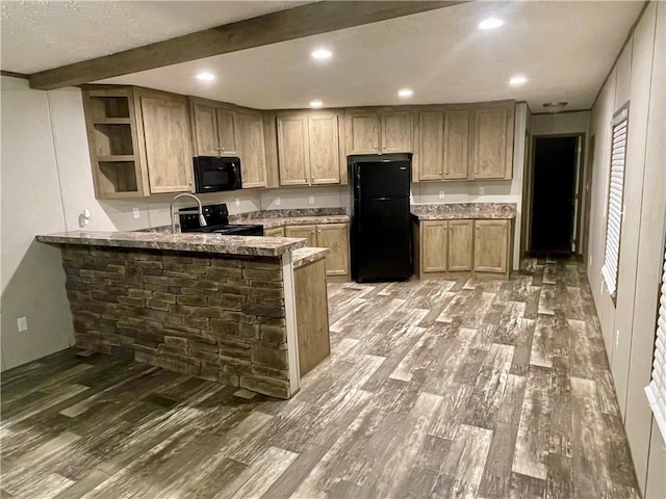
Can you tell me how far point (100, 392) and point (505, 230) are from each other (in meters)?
4.80

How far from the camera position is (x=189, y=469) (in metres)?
2.16

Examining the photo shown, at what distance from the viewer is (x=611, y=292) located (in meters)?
2.97

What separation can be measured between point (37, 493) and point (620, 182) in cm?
399

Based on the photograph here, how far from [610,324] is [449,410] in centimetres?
148

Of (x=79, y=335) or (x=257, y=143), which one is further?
(x=257, y=143)

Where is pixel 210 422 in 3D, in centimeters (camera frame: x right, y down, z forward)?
(-75, 106, 257)

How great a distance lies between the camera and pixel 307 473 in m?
2.11

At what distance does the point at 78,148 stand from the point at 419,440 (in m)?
3.70

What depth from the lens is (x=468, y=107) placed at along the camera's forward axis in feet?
18.2

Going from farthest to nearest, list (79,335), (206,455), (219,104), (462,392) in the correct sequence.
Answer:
1. (219,104)
2. (79,335)
3. (462,392)
4. (206,455)

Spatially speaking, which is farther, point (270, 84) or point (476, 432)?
point (270, 84)

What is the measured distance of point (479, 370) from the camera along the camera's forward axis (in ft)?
10.2

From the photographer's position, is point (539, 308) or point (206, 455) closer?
point (206, 455)

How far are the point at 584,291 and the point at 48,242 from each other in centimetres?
554

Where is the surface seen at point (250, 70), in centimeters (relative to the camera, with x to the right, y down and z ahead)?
(-70, -151, 354)

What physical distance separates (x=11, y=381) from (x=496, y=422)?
3509mm

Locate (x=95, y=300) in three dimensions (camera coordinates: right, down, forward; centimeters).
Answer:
(-208, 45, 368)

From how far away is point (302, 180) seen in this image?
5.92 m

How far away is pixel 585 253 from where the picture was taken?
19.7ft

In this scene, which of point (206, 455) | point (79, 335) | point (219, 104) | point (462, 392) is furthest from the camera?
point (219, 104)

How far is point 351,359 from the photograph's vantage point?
340 cm

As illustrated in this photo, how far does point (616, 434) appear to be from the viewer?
2.30m
